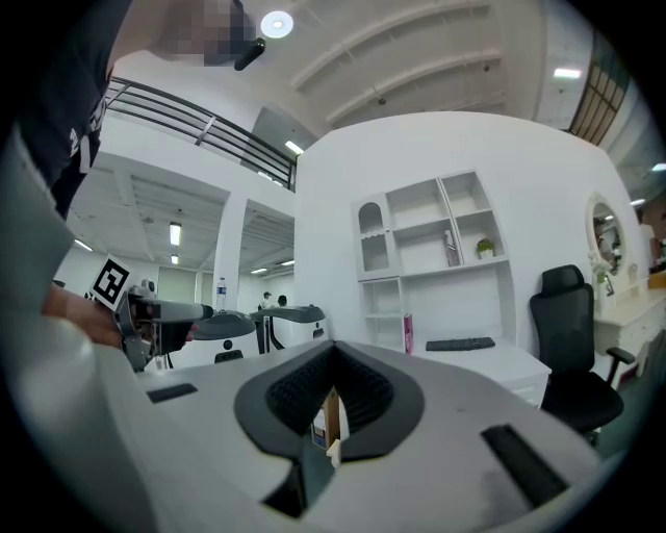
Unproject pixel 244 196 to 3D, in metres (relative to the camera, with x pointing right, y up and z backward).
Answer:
(-1.160, 0.866, -1.775)

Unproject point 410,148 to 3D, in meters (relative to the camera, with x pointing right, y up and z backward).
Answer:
(0.829, 1.244, -1.374)

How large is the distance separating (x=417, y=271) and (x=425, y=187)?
0.67 m

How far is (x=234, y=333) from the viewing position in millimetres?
770

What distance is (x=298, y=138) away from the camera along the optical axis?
162.04 inches

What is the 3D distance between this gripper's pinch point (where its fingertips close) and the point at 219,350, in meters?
0.92

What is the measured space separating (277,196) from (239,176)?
61.9cm

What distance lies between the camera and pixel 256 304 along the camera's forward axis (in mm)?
5947

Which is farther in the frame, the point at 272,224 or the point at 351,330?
the point at 272,224

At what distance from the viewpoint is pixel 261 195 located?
199.0cm

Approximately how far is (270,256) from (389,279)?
4.71 metres

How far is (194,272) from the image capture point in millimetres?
5377

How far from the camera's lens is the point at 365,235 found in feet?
3.90

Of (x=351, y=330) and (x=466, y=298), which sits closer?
(x=466, y=298)

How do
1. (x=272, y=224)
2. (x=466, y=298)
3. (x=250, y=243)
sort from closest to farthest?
1. (x=466, y=298)
2. (x=272, y=224)
3. (x=250, y=243)

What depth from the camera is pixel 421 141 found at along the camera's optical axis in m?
1.30

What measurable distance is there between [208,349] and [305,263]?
60.82 inches

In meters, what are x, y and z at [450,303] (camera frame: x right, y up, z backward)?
(0.899, -0.312, -1.033)

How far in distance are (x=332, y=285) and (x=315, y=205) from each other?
45.55 inches

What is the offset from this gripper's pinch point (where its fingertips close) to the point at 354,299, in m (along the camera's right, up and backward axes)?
(0.213, -0.311, -1.441)

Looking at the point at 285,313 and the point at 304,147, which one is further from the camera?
the point at 304,147

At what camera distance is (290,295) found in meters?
5.07

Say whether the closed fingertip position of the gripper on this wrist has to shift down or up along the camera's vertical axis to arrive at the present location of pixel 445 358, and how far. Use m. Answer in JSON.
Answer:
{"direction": "down", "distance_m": 0.507}

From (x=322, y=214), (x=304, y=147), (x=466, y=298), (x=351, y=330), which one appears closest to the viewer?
(x=466, y=298)

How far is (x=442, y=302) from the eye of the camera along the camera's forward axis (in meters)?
1.07

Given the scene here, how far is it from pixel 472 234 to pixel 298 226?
83.74 inches

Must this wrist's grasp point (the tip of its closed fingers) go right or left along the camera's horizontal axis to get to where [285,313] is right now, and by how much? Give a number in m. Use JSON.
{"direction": "left", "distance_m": 0.410}
